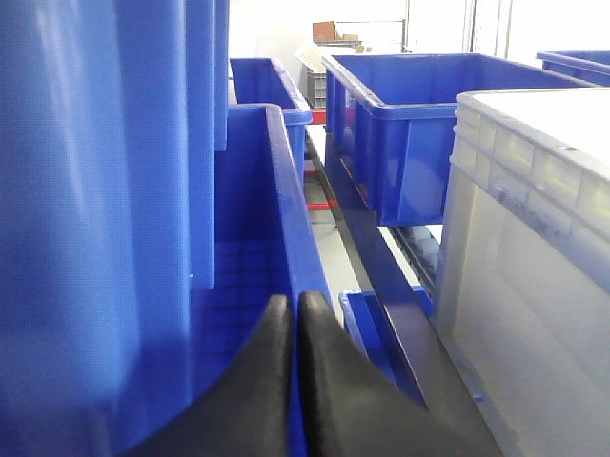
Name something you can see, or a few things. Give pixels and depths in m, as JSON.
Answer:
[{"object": "white bin", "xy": [534, 258], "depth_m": 0.276}, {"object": "blue shelf rail", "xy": [381, 276], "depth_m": 0.486}, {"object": "blue bin", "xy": [268, 258], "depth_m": 0.537}]

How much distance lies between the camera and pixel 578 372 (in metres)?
0.247

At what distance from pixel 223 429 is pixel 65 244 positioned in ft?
0.268

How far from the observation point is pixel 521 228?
0.938 ft

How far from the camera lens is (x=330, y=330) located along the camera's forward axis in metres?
0.096

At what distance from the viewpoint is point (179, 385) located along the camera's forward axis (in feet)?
0.644

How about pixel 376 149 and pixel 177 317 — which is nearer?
pixel 177 317

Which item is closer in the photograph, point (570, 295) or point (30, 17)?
point (30, 17)

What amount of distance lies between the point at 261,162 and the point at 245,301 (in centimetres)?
15.8

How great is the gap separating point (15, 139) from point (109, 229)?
1.53 inches

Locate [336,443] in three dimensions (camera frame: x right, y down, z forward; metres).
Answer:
(0.006, 0.030, 0.061)

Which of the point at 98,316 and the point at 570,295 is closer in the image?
the point at 98,316

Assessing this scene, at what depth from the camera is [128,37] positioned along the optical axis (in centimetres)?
15.1

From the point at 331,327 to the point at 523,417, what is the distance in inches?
10.75

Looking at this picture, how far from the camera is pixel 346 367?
0.082 meters

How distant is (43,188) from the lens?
0.115 metres

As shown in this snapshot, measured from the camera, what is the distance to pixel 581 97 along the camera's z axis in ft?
1.202

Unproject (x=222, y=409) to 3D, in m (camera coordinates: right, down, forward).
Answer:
(-0.010, 0.030, 0.070)
